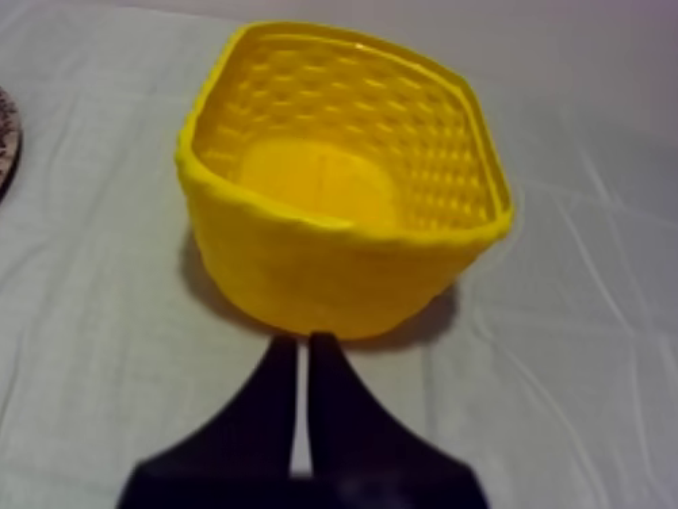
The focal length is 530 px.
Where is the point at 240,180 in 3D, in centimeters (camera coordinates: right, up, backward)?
(-7.4, 5.5, -38.6)

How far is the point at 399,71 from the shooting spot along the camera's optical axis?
1.280 feet

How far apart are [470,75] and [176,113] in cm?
37.9

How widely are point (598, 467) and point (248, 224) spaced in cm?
26.9

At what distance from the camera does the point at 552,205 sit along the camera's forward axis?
477mm

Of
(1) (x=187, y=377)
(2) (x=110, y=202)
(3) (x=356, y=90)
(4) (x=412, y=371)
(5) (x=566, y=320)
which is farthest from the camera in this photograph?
(3) (x=356, y=90)

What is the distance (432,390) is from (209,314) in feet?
0.47

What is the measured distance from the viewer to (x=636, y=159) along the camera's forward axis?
61.1 centimetres

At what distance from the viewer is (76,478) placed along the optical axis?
0.725 feet

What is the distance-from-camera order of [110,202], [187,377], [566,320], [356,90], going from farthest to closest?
[356,90] > [566,320] > [110,202] > [187,377]

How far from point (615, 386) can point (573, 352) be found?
0.142ft

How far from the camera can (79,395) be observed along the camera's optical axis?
9.85 inches

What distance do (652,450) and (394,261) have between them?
25.4 centimetres

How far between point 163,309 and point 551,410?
25.7 cm

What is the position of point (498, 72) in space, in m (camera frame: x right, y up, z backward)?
(0.207, 0.234, -0.628)

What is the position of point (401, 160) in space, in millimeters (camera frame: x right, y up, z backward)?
(51, 76, -422)

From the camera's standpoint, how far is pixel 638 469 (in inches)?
11.82

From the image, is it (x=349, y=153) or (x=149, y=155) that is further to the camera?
(x=349, y=153)

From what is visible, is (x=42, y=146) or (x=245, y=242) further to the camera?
(x=42, y=146)

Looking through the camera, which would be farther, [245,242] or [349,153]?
[349,153]

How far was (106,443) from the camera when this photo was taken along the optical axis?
0.24 metres

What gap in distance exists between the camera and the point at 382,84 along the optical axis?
1.317 feet

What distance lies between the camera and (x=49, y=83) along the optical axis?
424 mm
